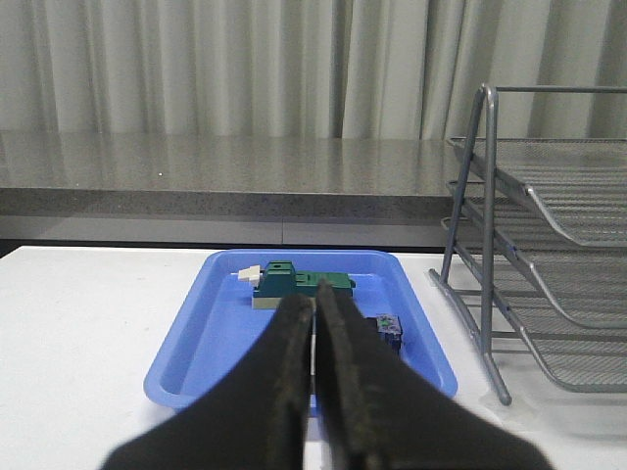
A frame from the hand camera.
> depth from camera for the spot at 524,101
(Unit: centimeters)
128.5 cm
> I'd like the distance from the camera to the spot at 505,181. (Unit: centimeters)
44.7 cm
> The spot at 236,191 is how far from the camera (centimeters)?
74.3 cm
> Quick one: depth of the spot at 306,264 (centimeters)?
67.7 cm
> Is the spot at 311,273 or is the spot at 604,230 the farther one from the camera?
The spot at 311,273
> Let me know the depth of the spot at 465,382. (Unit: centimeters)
45.6 cm
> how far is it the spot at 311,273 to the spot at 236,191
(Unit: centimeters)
21.2 cm
